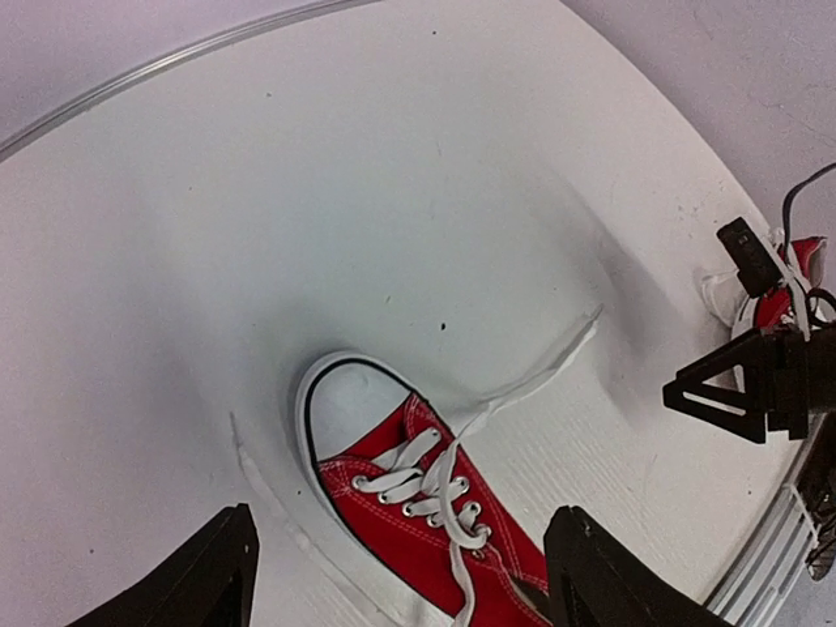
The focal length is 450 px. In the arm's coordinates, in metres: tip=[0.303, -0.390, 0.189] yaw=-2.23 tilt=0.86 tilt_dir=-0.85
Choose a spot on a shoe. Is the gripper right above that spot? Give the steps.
Shoe: at (389, 470)
Going straight down, the gripper lands at: (350, 499)
Error right in the picture ≈ 0.021 m
Error up in the picture ≈ 0.017 m
Picture right, in the arm's axes = (cos(yaw), sin(yaw)) = (cos(-2.23), sin(-2.23)) = (-0.612, -0.790)
Picture up, in the arm's axes = (-sin(yaw), cos(yaw)) = (0.790, -0.612)
Move = error right × picture right + error up × picture up = 0.021 × (-0.612, -0.790) + 0.017 × (0.790, -0.612) = (0.001, -0.027) m
Target = tip + move = (0.303, -0.390) + (0.001, -0.027) = (0.304, -0.417) m
Length of the move = √(0.001² + (-0.027)²) = 0.027 m
Lined up (within 0.02 m)? 0.027 ≥ 0.02, so no
